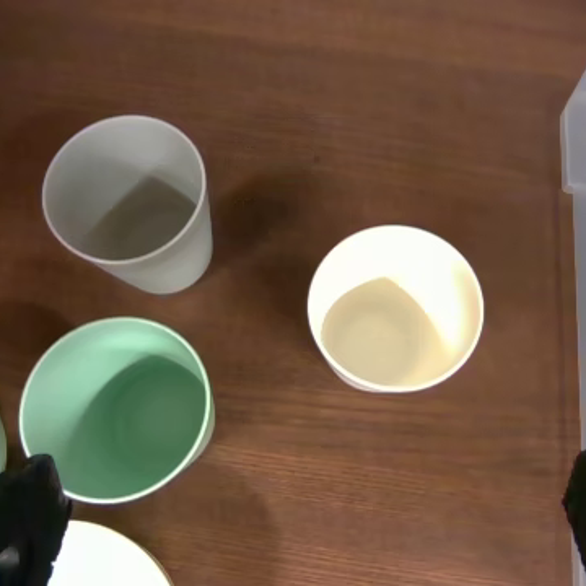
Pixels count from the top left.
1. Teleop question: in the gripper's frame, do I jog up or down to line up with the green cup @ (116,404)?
down
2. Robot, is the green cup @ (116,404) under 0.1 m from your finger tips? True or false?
false
